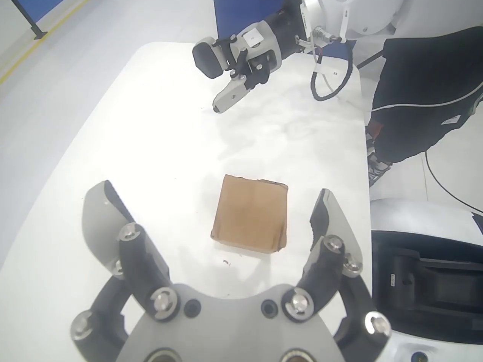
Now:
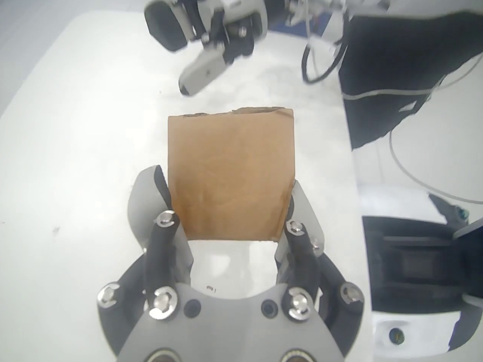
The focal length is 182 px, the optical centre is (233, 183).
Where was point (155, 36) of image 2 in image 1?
[199, 68]
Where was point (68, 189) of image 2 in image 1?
[131, 178]
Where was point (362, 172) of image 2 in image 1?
[404, 188]
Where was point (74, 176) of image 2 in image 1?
[135, 169]
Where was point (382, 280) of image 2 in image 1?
[412, 302]
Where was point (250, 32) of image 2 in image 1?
[265, 66]
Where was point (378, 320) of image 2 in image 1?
[400, 342]
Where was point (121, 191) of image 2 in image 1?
[167, 182]
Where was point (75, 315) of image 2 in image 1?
hidden
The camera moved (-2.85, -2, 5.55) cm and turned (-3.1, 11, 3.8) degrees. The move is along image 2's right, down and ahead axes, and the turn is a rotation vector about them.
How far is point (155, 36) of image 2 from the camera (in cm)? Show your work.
In image 1: (199, 68)
Lens distortion: too large to triangulate
Estimated depth ≈ 20.6 cm
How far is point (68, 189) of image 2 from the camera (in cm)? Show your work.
In image 1: (131, 178)
Lens distortion: too large to triangulate
Estimated depth ≈ 23.5 cm
